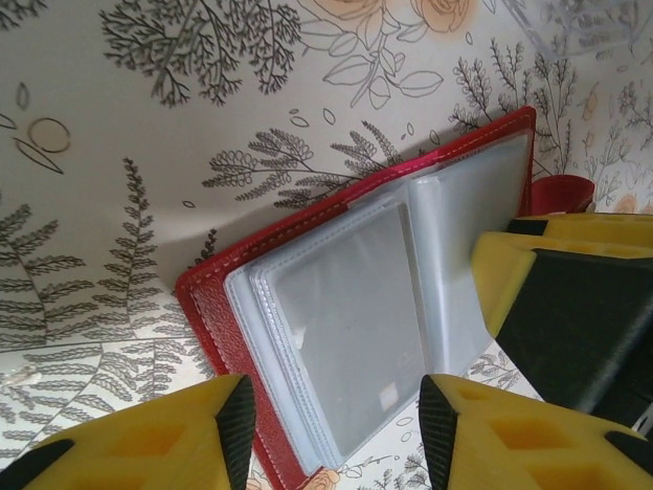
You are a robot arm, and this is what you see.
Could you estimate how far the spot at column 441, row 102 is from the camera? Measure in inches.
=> 5.8 inches
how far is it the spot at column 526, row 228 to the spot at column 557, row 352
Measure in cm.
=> 6.6 centimeters
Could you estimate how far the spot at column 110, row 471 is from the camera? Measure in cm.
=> 5.7 centimeters
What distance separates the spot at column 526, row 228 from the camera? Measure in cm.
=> 17.7 centimeters
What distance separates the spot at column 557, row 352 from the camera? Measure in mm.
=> 128 millimeters
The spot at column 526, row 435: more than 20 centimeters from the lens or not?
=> nope
